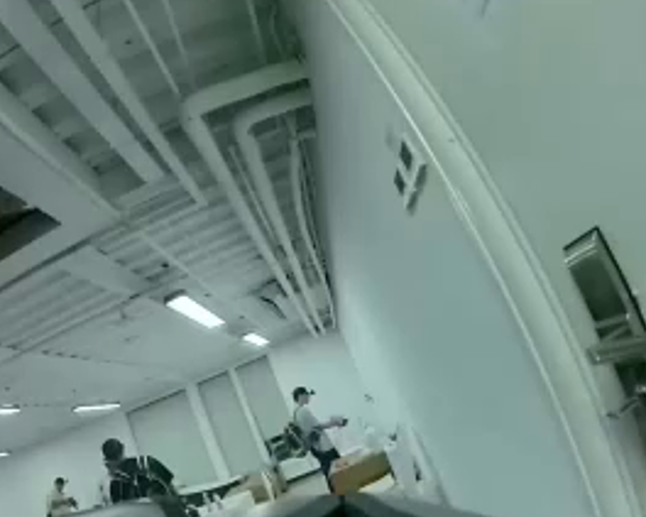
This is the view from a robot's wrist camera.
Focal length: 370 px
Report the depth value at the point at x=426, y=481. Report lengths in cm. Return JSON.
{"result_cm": 214.2}

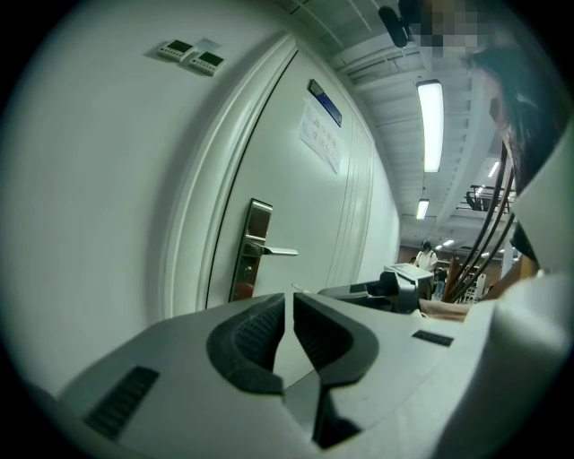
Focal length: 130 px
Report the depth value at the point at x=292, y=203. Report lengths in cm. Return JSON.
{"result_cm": 45.4}

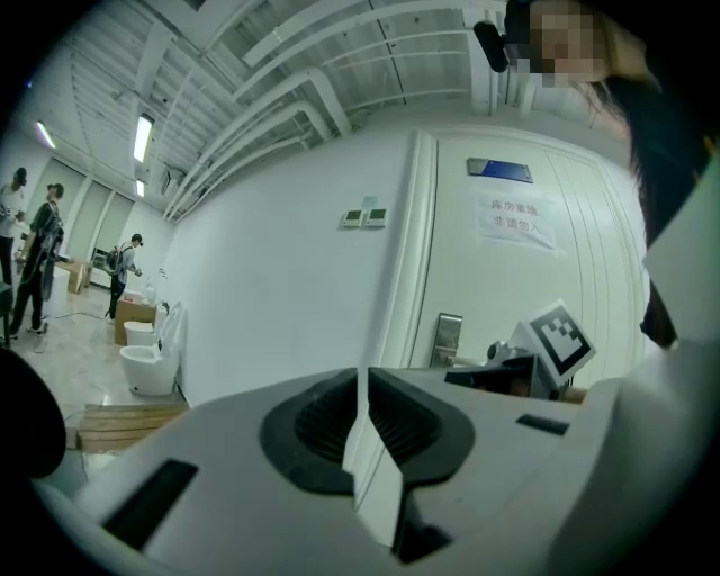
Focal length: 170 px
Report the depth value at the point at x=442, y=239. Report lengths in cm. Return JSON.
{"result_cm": 54.3}

